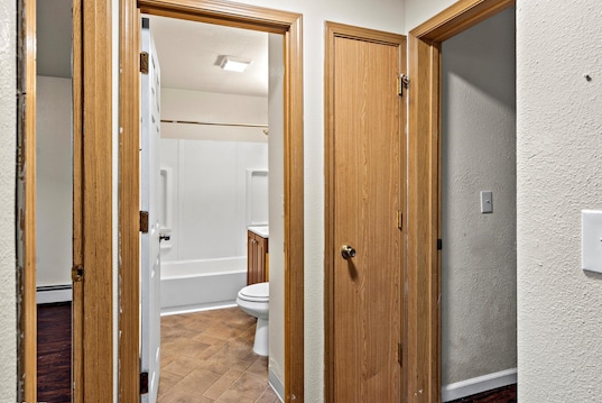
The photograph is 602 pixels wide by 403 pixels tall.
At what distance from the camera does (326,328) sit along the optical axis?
1.81 metres

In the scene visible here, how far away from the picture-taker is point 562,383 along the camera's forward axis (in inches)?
33.3

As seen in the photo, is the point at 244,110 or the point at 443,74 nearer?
the point at 443,74

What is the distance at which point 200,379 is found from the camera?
229cm

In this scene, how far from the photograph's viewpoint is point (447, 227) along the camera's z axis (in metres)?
2.00

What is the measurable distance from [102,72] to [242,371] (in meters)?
1.99

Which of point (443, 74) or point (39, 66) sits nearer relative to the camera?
point (443, 74)

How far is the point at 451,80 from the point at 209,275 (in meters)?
2.81

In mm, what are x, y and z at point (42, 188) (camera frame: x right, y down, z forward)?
(-2653, -138, 3580)

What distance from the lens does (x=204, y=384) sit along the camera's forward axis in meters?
2.24

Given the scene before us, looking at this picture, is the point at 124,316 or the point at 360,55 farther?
the point at 360,55

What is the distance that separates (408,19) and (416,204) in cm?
98

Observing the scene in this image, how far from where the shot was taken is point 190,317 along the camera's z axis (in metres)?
3.44

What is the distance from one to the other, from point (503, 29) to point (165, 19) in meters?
2.13

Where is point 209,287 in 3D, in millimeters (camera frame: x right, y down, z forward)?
(-941, 876, 3682)

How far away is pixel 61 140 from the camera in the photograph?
364 cm

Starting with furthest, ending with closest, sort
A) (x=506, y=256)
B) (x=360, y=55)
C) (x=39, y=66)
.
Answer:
(x=39, y=66), (x=506, y=256), (x=360, y=55)

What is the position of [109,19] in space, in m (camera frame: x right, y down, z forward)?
(-0.72, -0.68, 1.30)

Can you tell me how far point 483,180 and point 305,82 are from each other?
1161 mm

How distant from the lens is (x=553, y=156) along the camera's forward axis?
85cm

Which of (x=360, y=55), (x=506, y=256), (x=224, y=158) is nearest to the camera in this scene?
(x=360, y=55)

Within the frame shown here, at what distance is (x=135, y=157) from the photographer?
143 centimetres

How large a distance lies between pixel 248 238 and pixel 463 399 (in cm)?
248
